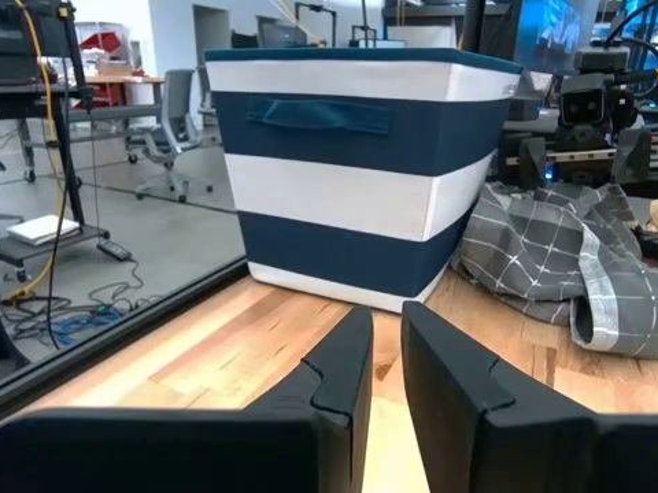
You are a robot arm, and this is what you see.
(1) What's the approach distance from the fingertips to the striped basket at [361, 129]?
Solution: ~31.5 cm
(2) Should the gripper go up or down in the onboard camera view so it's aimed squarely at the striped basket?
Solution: up
